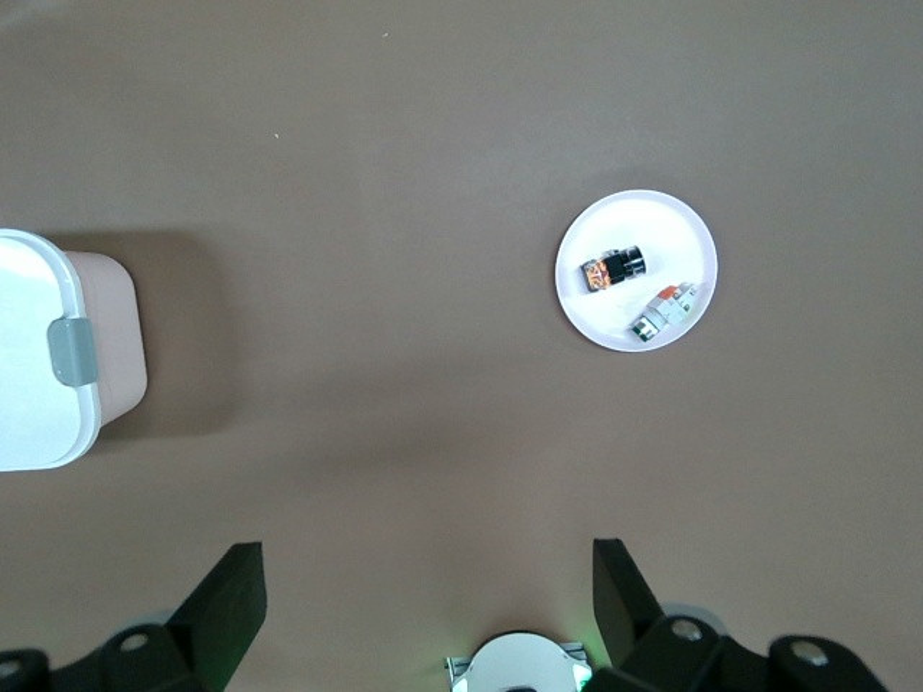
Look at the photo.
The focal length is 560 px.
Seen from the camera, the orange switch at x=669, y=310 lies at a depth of 0.63 m.
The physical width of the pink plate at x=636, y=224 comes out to 0.19 m.
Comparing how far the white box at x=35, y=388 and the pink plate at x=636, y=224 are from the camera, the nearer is the white box.
